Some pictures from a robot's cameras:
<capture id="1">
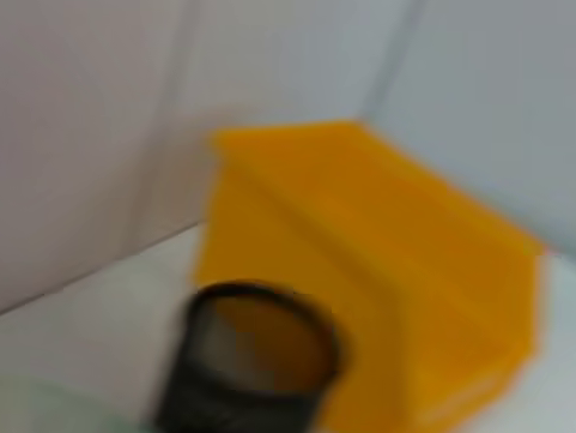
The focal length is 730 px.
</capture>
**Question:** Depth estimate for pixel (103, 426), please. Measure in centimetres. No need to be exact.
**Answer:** 33cm

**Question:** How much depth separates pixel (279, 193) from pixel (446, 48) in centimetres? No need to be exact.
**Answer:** 36cm

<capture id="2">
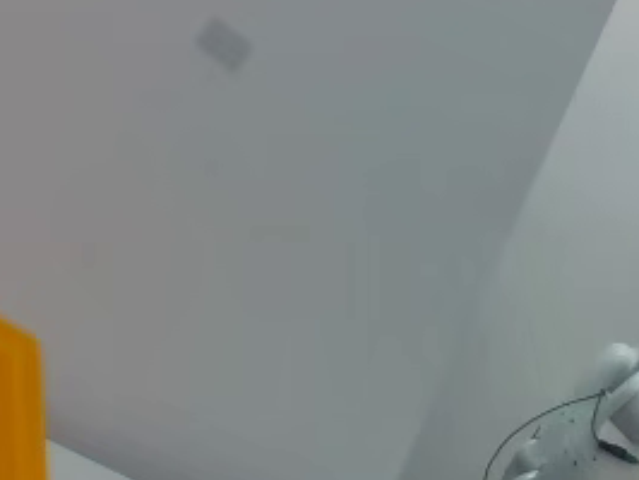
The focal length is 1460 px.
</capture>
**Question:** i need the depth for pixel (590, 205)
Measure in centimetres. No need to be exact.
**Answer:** 247cm

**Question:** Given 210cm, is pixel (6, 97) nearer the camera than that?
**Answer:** Yes

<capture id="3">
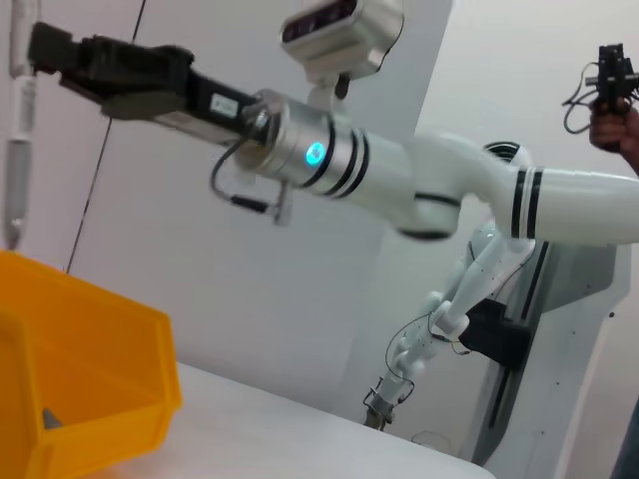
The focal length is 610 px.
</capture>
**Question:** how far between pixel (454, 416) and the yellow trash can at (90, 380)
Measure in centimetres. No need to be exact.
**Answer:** 195cm

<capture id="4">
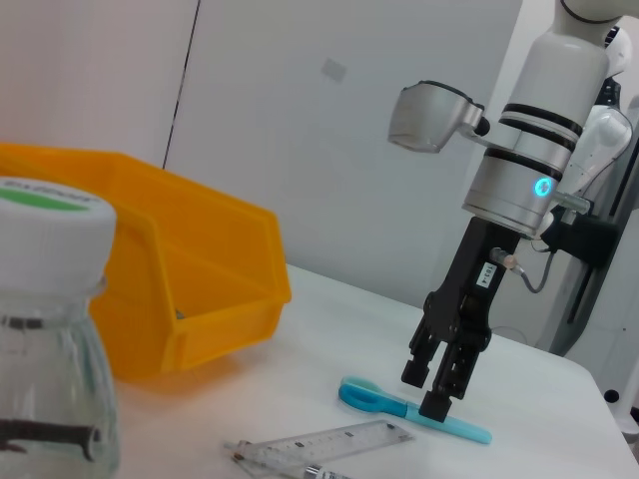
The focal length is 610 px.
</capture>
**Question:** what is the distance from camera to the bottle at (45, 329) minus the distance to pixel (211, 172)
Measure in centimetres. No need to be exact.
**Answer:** -72cm

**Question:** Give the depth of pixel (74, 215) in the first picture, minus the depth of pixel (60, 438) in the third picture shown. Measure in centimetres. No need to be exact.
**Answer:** 11cm

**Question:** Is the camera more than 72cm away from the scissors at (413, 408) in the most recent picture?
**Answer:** No

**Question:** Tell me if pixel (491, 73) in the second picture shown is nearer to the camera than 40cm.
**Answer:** No

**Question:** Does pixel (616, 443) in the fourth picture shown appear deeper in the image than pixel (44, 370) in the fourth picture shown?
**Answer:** Yes

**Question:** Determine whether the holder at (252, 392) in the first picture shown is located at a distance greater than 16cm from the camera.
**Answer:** Yes

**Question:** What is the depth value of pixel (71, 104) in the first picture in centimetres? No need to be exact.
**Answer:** 43cm

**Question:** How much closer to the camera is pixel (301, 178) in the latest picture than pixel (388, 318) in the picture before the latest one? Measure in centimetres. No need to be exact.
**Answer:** 157cm

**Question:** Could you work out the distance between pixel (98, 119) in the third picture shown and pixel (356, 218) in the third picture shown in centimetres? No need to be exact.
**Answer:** 36cm

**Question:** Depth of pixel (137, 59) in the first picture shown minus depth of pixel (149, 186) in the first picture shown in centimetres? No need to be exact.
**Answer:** -7cm

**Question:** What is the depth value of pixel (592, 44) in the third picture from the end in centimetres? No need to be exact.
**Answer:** 87cm

